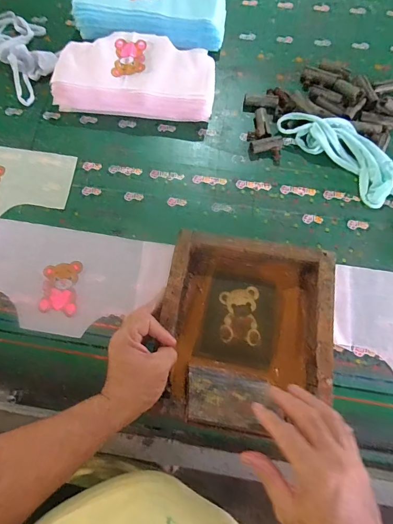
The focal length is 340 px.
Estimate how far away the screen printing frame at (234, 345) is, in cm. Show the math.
Opposite edges: (247, 239), (247, 434)
Actual size ~ 28.1 cm
Size in the image = 434 - 239 = 195 px
Distance from the camera = focal length * actual size / size in the image = 340 * 28.1 / 195 = 49.0 cm
